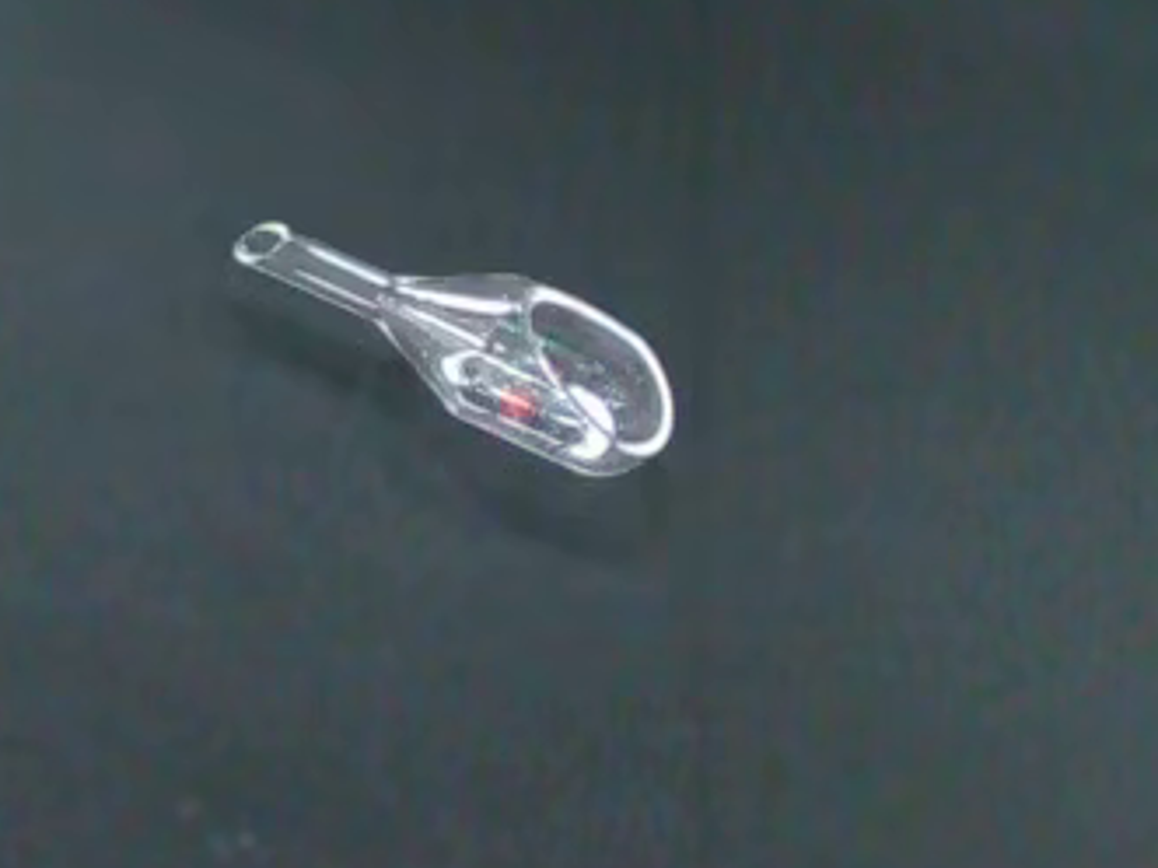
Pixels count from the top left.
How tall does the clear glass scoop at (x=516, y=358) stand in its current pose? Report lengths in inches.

0.8 in

